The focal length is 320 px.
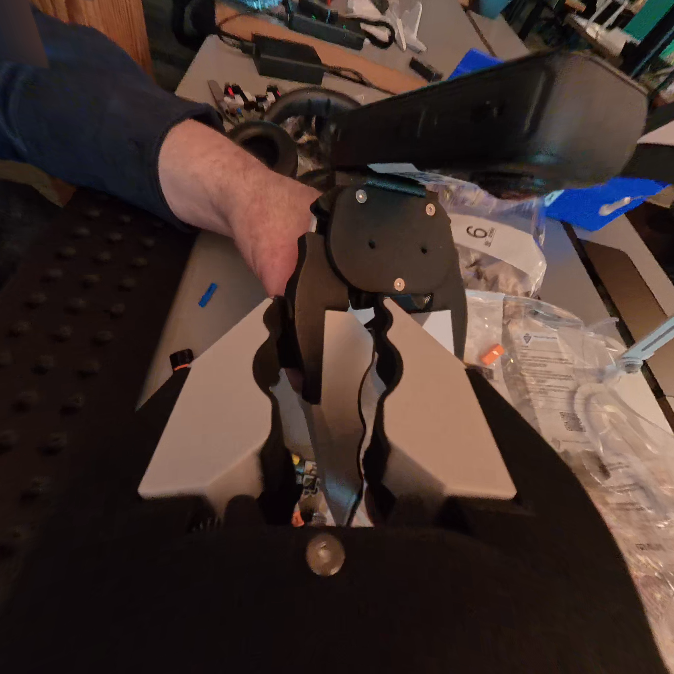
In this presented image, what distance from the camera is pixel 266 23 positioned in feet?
1.602

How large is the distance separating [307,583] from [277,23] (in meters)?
0.703

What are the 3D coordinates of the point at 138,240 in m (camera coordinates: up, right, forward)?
(0.076, -0.156, 0.248)

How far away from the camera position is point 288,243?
0.586ft

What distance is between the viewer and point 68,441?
173 millimetres

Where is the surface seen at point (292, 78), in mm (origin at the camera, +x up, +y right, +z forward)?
(400, -70, 489)

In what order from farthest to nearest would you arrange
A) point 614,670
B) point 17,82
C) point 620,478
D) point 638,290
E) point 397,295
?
point 638,290 > point 620,478 > point 17,82 > point 397,295 > point 614,670

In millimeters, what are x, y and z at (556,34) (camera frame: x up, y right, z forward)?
(2699, 1947, 2862)

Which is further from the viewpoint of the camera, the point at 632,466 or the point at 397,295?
the point at 632,466

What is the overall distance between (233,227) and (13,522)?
0.189 metres

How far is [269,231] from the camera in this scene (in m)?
0.184

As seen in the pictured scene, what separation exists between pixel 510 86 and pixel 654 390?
1.502 feet

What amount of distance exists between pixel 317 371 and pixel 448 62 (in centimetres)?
82.8

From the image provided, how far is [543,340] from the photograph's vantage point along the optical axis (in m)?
0.313

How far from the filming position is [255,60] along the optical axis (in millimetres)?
478

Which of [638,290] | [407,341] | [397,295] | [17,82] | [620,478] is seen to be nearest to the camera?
[407,341]

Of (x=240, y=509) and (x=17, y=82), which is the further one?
(x=17, y=82)

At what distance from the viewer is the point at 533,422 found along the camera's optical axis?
0.914 ft

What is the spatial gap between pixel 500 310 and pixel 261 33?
0.561 metres

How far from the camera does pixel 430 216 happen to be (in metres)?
0.158

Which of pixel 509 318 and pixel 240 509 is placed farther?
pixel 509 318

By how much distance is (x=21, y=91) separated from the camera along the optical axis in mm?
206

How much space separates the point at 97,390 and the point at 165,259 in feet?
0.366
